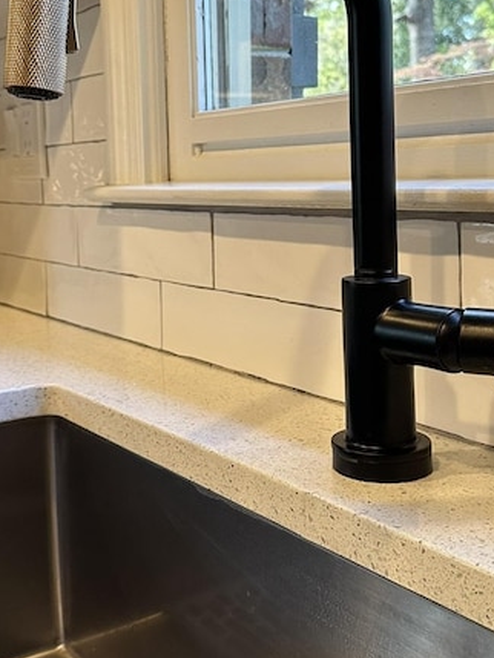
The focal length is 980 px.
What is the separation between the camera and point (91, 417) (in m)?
0.87

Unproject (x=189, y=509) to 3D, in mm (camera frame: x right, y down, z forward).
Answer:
(-49, 151, 833)

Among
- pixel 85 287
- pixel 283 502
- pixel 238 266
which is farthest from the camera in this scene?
pixel 85 287

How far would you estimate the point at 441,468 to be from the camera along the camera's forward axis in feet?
2.18

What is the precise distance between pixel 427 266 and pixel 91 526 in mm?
444

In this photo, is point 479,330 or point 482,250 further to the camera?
point 482,250

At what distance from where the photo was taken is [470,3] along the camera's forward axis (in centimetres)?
78

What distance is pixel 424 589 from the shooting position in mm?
549

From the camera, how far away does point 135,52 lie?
42.3 inches

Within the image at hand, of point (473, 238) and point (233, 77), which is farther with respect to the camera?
point (233, 77)

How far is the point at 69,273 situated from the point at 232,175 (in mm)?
329

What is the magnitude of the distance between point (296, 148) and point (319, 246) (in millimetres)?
142

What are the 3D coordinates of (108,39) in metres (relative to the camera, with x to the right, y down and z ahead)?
(-0.16, -0.33, 1.10)

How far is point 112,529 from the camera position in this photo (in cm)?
93

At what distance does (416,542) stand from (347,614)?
0.16 meters

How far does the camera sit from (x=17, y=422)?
0.97 m

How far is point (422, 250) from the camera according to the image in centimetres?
73

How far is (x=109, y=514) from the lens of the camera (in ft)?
3.06

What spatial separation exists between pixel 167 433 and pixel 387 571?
24cm

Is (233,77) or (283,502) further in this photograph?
(233,77)

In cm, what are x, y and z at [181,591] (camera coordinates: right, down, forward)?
(-6, 22, 85)

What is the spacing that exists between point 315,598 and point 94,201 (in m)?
0.57

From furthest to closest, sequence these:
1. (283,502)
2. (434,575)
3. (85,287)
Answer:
(85,287), (283,502), (434,575)
